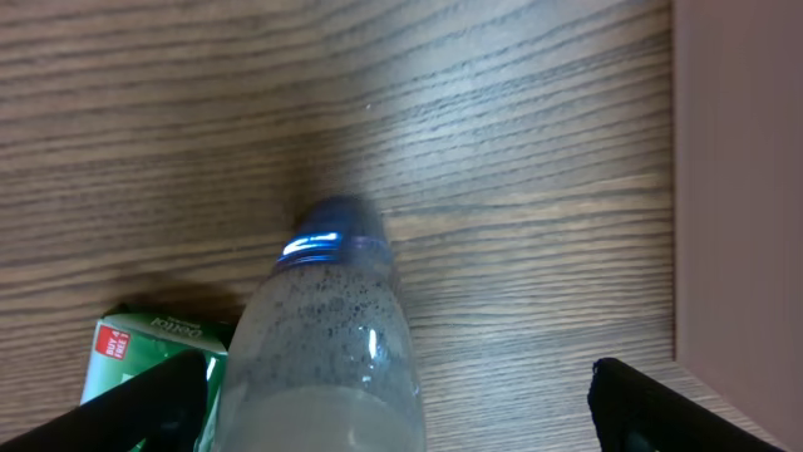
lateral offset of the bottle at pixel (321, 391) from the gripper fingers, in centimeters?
Left 1.6 centimeters
